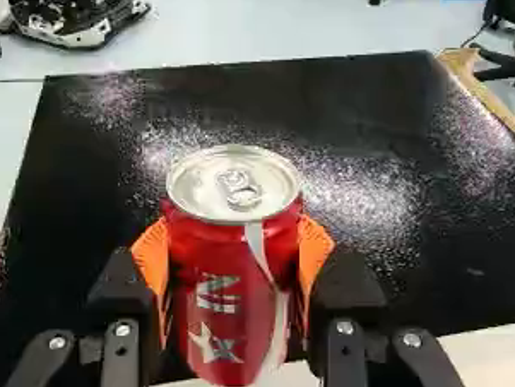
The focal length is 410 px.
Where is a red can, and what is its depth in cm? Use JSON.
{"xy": [235, 194], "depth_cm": 16.5}
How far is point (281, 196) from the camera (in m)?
0.164
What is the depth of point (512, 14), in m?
1.628
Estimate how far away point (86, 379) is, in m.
0.117
